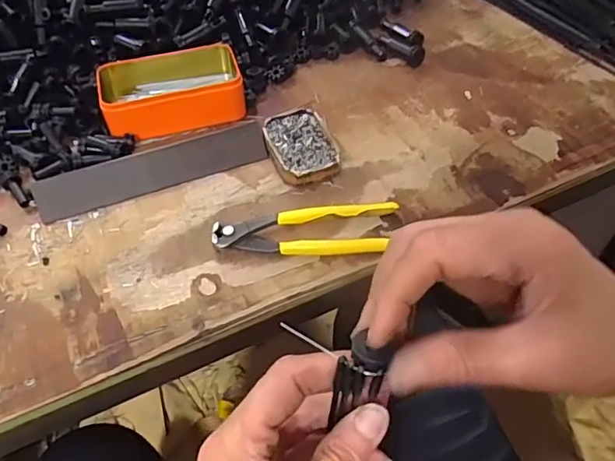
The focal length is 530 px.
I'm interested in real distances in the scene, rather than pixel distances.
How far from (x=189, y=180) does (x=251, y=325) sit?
168 mm

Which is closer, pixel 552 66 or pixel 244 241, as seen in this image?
pixel 244 241

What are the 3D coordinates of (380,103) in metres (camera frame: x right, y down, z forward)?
(0.080, -0.140, 0.581)

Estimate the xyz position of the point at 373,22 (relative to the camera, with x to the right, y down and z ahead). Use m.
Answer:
(0.080, -0.254, 0.646)

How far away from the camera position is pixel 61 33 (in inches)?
23.20

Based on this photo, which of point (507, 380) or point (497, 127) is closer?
point (507, 380)

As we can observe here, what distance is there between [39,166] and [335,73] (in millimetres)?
330

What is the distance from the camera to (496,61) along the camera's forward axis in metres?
0.619

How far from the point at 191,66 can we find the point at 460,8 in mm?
356

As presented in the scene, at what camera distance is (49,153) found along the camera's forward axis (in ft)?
1.667

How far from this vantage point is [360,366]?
219 millimetres

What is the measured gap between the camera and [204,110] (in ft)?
1.826

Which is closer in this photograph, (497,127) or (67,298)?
(67,298)

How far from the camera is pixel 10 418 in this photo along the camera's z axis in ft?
1.244

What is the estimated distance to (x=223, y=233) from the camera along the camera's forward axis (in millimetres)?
463

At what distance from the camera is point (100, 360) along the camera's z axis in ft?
1.316

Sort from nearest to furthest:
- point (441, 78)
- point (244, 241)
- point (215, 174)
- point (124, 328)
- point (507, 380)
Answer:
point (507, 380)
point (124, 328)
point (244, 241)
point (215, 174)
point (441, 78)

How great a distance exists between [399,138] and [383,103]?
0.056 m

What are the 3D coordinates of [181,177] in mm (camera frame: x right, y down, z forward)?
(-123, -52, 518)

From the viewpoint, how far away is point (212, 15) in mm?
610

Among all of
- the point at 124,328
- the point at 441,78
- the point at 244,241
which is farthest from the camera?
the point at 441,78

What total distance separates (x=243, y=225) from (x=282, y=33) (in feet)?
0.907

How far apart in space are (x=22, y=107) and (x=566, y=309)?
54.9cm
